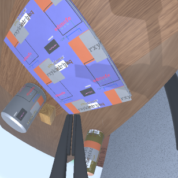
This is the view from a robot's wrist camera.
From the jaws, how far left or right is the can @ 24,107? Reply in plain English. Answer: Just about 12.0 centimeters left.
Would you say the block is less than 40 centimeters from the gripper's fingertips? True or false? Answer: true
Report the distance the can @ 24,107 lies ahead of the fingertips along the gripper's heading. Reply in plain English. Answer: The can @ 24,107: 9.0 centimeters.
